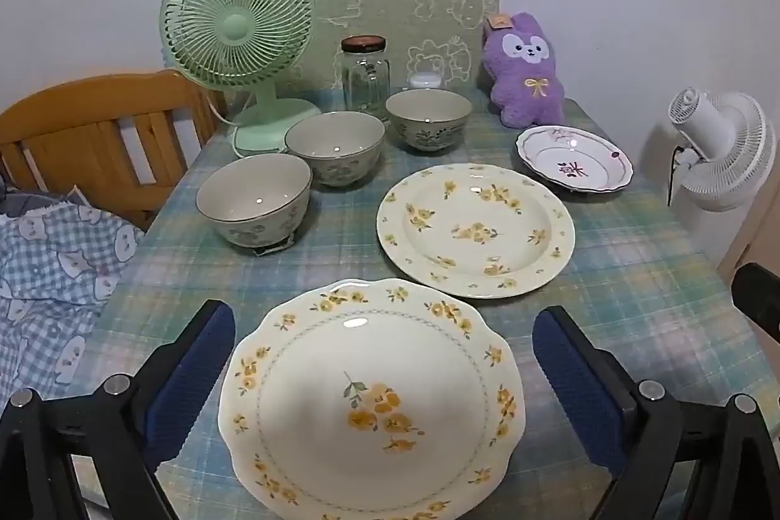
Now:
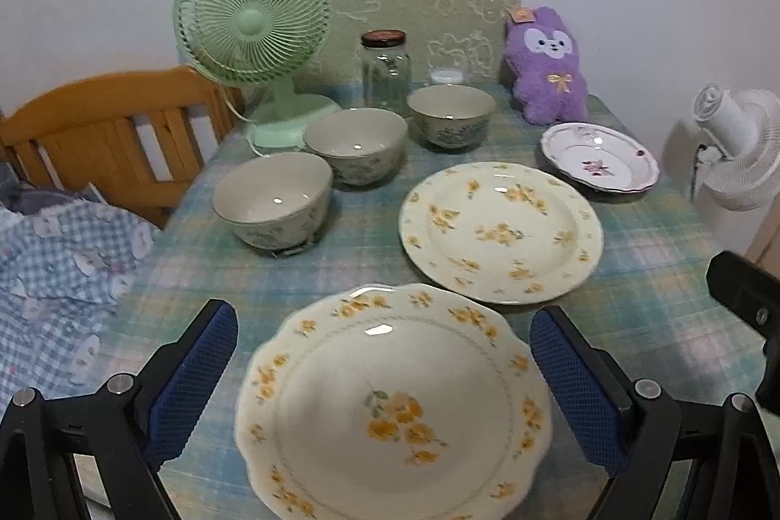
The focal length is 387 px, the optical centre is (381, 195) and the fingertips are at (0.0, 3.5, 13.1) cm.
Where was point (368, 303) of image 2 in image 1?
[347, 297]
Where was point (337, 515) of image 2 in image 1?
[319, 502]
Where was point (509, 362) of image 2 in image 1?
[483, 353]
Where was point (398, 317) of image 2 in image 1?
[375, 311]
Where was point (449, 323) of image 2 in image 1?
[425, 317]
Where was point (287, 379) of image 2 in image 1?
[268, 370]
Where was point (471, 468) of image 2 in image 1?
[449, 455]
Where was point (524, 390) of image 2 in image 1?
[498, 380]
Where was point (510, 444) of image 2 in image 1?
[486, 432]
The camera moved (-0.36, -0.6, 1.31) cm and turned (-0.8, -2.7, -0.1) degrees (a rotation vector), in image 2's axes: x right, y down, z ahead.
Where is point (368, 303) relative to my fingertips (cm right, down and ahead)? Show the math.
Same point in image 1: (347, 297)
Lens distortion: small
Corrected for the turn = (347, 297) rotated by (0.8, 2.7, 0.1) degrees = (365, 291)
Disparity in y = 291 - 303 = -12 px
Pixels from centre = 291 - 195 = 96 px
Depth = (focal length * move down - pixels from centre * move ahead) / disparity = (387 * (-0.6) - 96 * 1.31) / (-12) = (-232.2 - 125.76) / (-12) = -357.96 / (-12) = 29.8 cm
Right of the camera: about -1.0 cm
Down from the camera: about 8.5 cm
From the fingertips = (right, down, depth) - fingertips = (-1.0, 8.5, 29.8) - (0.0, 3.5, 13.1) = (-1.0, 5.0, 16.7) cm
Would closing now pinch that exact spot? no
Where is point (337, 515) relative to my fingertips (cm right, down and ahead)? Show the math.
Same point in image 1: (319, 502)
Lens distortion: too large to triangulate
Depth: about 17.5 cm
Right of the camera: about -2.7 cm
Down from the camera: about 19.6 cm
From the fingertips = (right, down, depth) - fingertips = (-2.7, 19.6, 17.5) - (0.0, 3.5, 13.1) = (-2.7, 16.1, 4.4) cm
Would closing now pinch that exact spot? no
